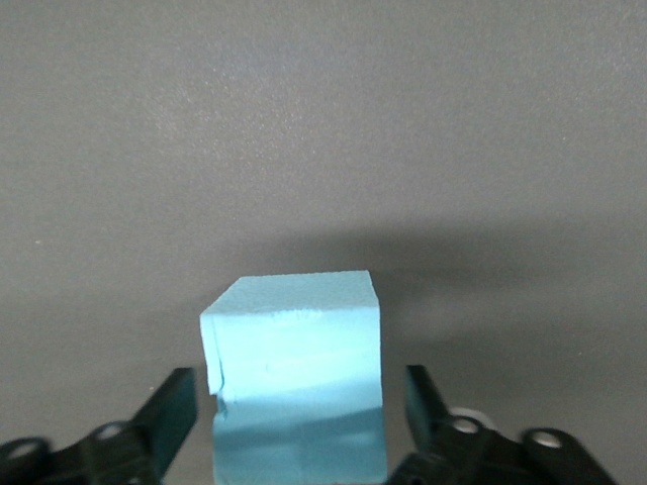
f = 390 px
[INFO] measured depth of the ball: Not in this picture
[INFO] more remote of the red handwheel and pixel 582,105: Can't see any red handwheel
[INFO] pixel 534,435 distance from viewpoint: 4.0 in
[INFO] the block at 293,345 / pixel 146,253 distance: 3.8 in
[INFO] pixel 180,74 z-depth: 6.6 in
